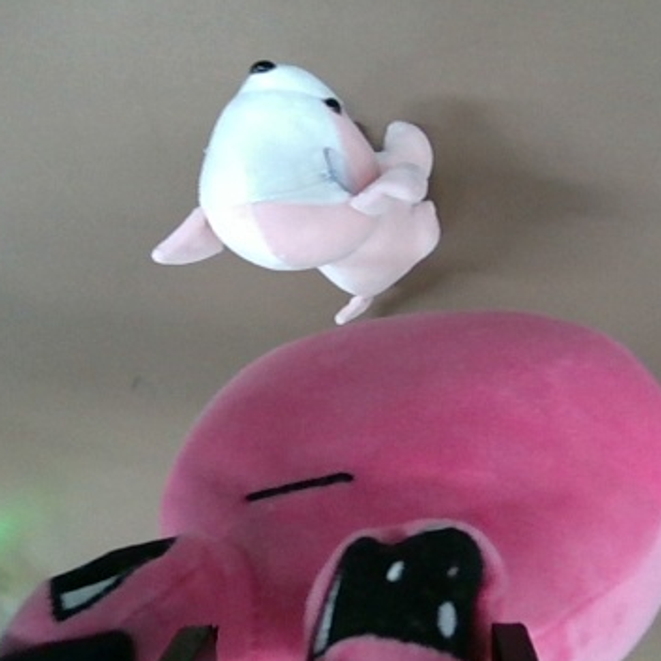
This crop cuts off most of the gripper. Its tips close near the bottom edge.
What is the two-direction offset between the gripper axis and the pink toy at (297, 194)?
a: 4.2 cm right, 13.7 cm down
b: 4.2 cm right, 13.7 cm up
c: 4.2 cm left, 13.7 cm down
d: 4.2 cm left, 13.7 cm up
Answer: d: 4.2 cm left, 13.7 cm up
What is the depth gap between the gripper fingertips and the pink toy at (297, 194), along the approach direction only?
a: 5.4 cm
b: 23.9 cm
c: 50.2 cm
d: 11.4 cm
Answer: b: 23.9 cm
